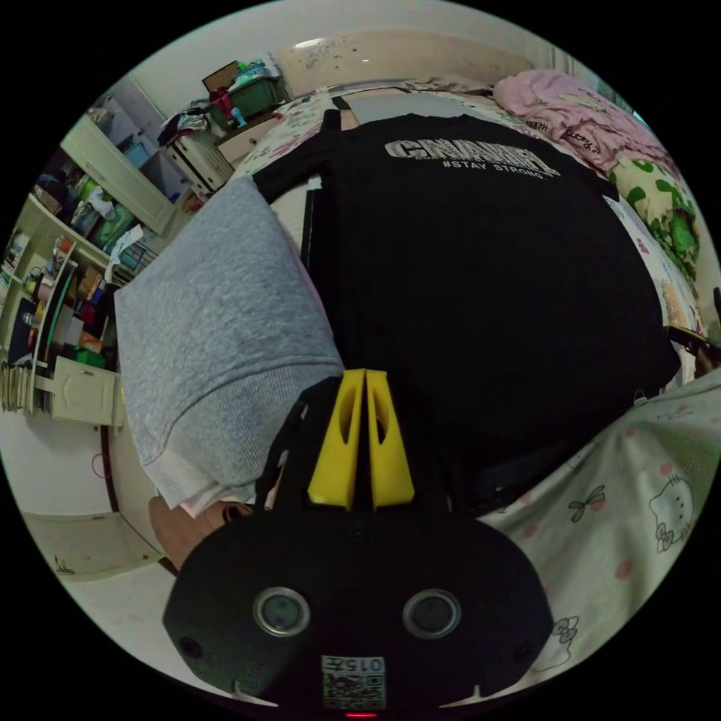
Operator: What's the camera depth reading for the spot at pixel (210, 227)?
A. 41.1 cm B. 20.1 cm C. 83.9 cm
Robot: B. 20.1 cm
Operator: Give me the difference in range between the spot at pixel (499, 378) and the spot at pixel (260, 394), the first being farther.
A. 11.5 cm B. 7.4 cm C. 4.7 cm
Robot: C. 4.7 cm
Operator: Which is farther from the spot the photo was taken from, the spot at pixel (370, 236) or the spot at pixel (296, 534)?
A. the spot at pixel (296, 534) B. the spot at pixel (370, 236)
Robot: B. the spot at pixel (370, 236)
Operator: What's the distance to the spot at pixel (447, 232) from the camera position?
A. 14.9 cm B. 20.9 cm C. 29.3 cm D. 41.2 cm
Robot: B. 20.9 cm
